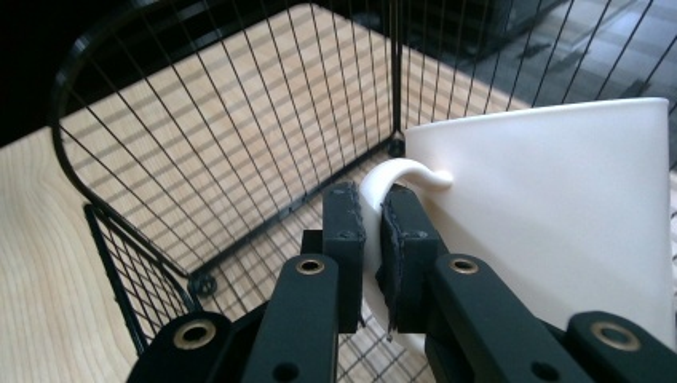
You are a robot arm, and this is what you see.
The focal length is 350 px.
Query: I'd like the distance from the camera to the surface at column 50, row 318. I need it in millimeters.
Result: It's 241 mm away.
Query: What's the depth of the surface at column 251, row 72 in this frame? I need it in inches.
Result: The camera is 16 in from the surface at column 251, row 72.
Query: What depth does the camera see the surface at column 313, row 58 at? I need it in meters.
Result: 0.40 m or so.
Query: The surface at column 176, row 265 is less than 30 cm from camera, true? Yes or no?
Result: yes
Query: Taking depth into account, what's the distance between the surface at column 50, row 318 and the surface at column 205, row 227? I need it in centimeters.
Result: My estimate is 12 cm.
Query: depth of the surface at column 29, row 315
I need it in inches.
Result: 10 in.
